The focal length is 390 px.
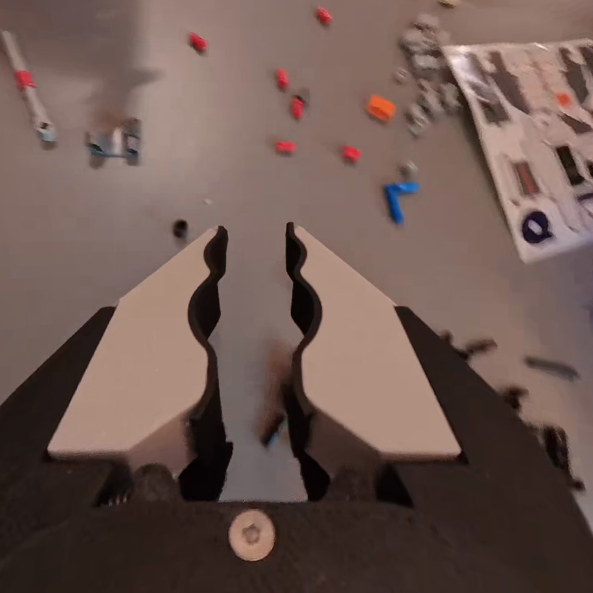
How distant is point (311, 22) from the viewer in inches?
9.39

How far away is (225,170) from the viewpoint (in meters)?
0.204

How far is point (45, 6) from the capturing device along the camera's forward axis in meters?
0.187

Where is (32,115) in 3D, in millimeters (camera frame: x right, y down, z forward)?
(-134, -92, 176)

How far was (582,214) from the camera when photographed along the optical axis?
0.887ft

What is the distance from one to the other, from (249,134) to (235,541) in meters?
0.204

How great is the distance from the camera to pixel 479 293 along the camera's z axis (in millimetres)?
239

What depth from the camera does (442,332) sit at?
226 mm

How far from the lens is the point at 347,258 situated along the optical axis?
0.713ft

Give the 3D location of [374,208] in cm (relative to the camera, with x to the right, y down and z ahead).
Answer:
(4.4, -5.3, 22.8)

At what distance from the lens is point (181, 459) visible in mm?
72

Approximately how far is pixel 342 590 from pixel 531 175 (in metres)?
0.280

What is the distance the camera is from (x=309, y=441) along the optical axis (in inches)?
3.15

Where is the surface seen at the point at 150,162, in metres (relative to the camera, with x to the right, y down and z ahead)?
(-0.077, -0.071, 0.191)
